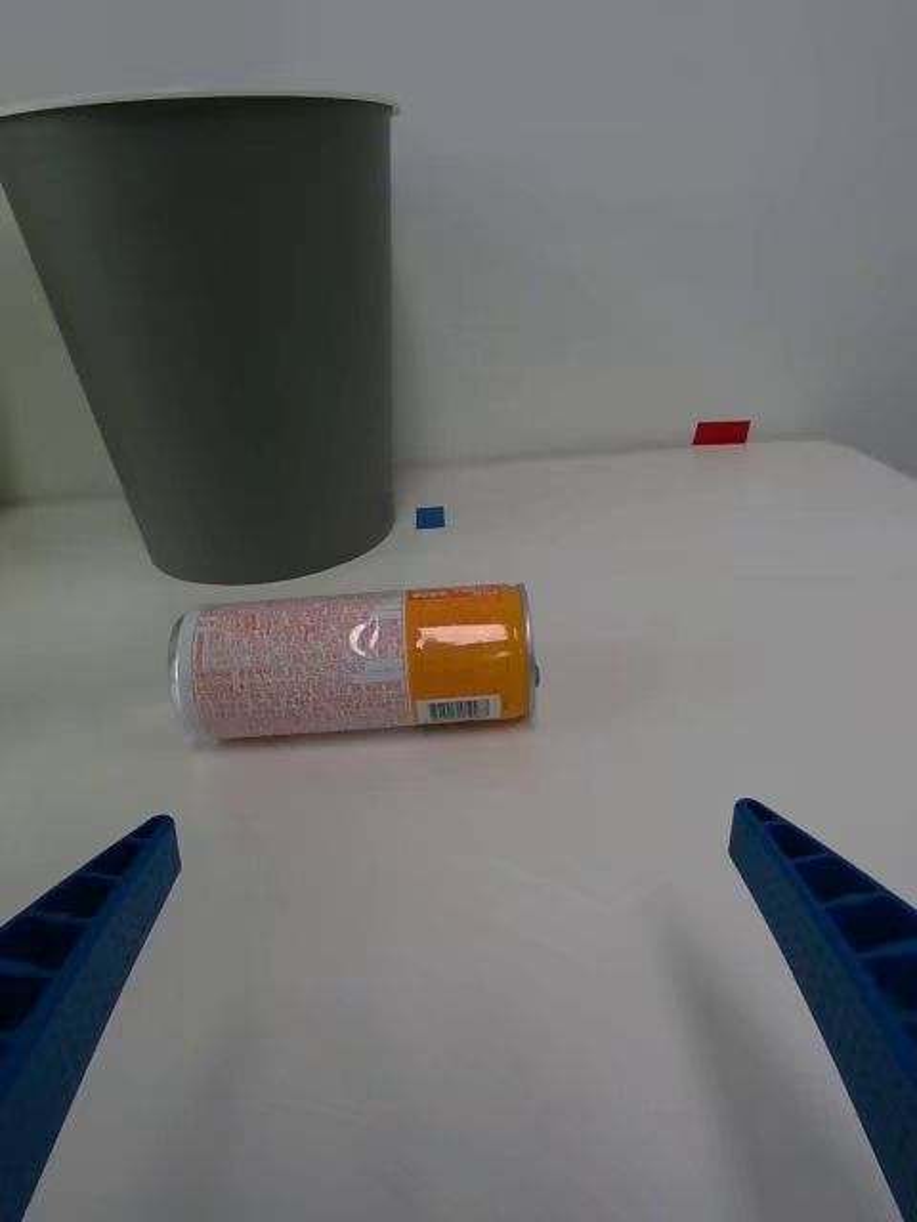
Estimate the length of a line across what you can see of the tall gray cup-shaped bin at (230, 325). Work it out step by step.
Real size ≈ 23.3 cm
Edge pixels: (196, 98), (198, 581)
Apparent size = √((198 - 196)² + (581 - 98)²) = 483 px
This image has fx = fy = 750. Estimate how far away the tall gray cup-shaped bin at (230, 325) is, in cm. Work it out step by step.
Distance = focal length · real size / apparent size = 750 · 23.3 / 483 = 36.2 cm
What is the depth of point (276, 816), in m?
0.259
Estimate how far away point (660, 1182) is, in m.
0.157
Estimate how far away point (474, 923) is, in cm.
21.6
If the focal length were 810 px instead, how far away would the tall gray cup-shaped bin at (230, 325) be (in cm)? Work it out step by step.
Distance = focal length · real size / apparent size = 810 · 23.3 / 483 = 39.1 cm
